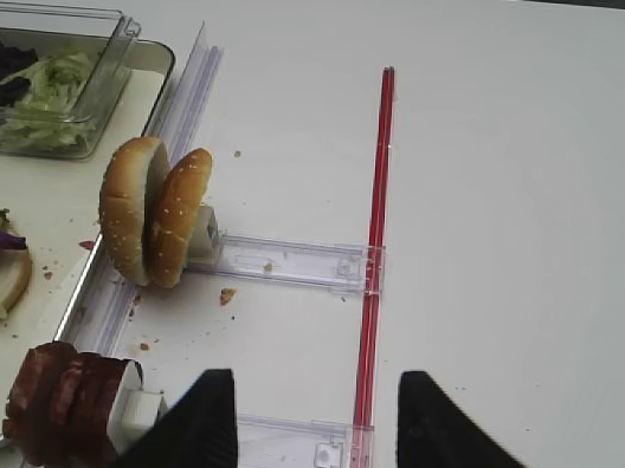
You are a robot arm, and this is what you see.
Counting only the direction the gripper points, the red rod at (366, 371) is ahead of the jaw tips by 21.0 cm.
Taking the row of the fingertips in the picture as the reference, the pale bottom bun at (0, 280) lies above it.
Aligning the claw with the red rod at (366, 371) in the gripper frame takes 3.2 cm to the right and 12.6 cm down.
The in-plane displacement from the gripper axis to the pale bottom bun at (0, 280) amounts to 20.0 cm to the left and 7.7 cm down.
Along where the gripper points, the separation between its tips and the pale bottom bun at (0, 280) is 24.2 cm.
